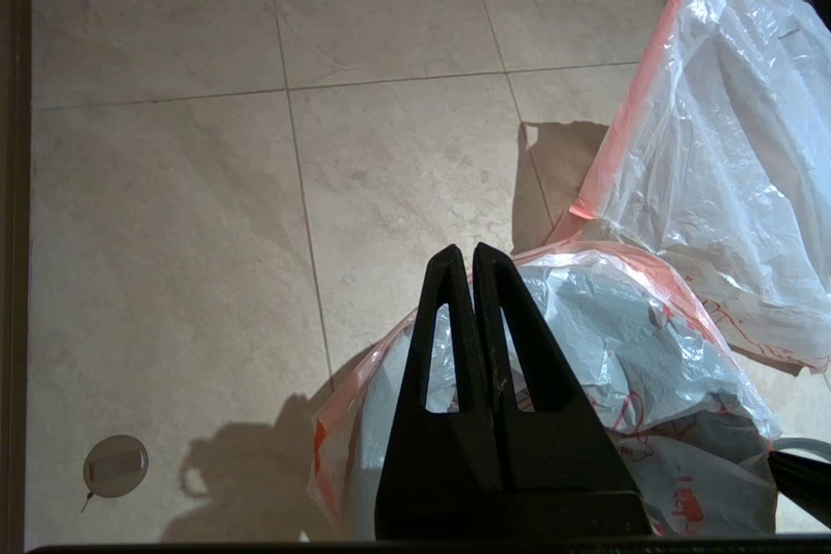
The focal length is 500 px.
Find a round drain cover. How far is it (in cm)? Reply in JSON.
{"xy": [115, 465], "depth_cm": 50.5}
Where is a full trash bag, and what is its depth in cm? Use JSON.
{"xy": [738, 177], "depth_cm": 44.4}
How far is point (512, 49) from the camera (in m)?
0.763
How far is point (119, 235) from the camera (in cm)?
58.3
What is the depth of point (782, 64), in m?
0.408
